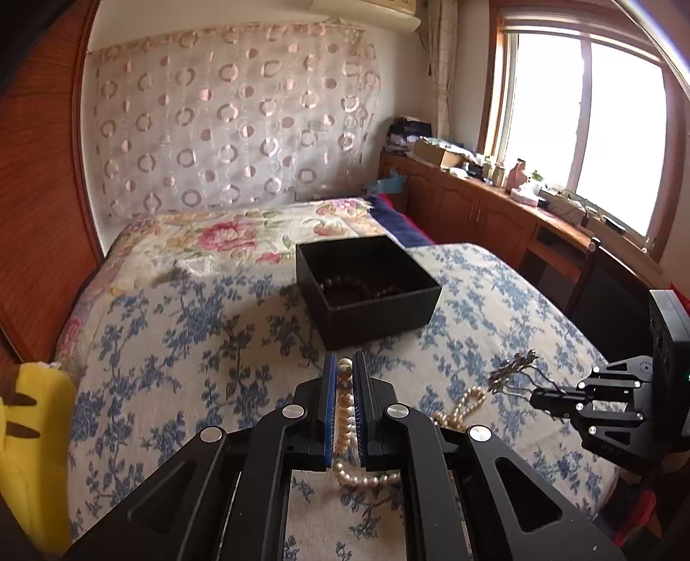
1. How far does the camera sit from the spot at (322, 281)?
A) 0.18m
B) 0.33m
B)
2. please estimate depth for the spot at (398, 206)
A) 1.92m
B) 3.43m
A)
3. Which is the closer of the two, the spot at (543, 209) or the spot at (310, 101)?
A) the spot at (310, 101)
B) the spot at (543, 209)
B)
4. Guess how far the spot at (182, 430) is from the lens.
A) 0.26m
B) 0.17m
B)
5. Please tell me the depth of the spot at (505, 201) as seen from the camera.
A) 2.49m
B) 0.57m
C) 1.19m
C)
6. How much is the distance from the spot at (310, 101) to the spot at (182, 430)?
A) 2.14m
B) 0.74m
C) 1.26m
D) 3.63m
A)
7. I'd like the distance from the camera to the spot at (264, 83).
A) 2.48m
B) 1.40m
B)
